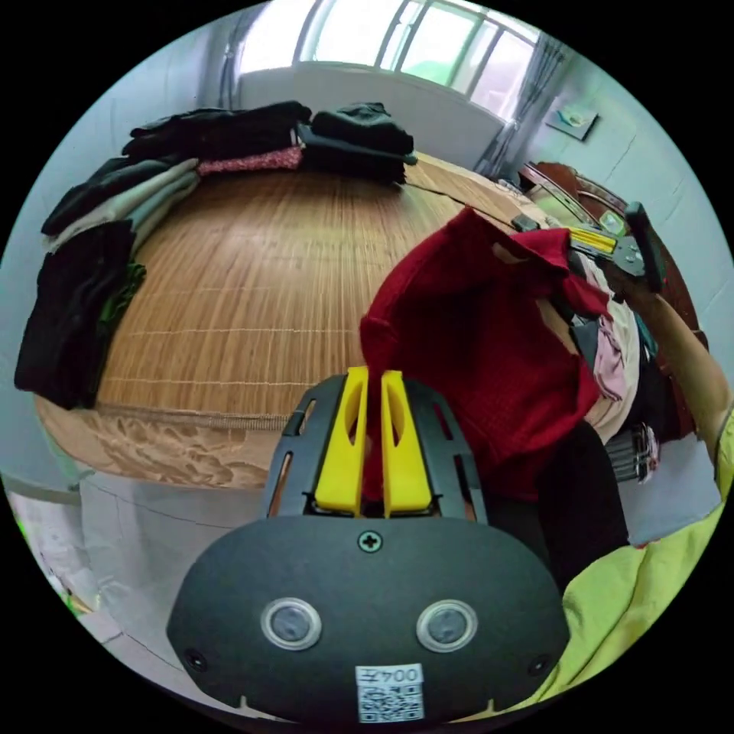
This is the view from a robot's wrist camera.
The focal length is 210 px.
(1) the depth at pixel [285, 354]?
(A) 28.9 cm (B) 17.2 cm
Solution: A
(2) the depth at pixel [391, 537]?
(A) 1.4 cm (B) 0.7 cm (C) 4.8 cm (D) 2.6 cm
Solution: C
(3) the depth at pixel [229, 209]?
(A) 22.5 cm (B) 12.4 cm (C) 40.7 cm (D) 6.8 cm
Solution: C
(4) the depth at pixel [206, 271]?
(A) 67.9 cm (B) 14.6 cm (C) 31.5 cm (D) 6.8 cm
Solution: C
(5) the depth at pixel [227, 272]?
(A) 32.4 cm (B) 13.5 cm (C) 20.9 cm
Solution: A
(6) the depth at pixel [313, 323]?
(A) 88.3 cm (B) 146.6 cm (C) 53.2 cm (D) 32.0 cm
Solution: D
